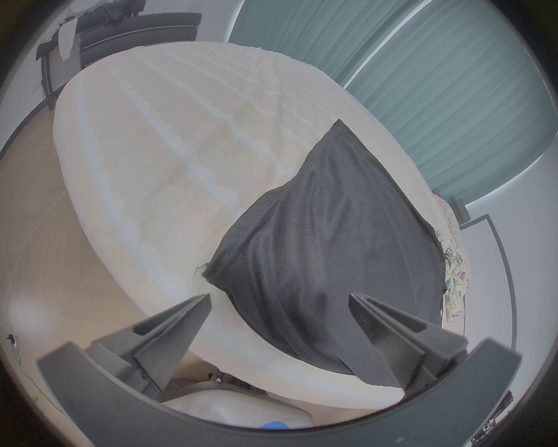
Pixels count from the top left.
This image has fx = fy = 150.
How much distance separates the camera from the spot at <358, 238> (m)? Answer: The camera sees the spot at <358, 238> at a depth of 0.177 meters.
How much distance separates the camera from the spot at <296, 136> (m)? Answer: The camera sees the spot at <296, 136> at a depth of 0.213 meters.
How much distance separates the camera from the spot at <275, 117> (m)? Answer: The camera sees the spot at <275, 117> at a depth of 0.209 meters.
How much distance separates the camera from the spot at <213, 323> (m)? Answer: The camera sees the spot at <213, 323> at a depth of 0.088 meters.
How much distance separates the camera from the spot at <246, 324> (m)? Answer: The camera sees the spot at <246, 324> at a depth of 0.096 meters.
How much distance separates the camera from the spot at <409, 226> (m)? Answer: The camera sees the spot at <409, 226> at a depth of 0.286 meters.
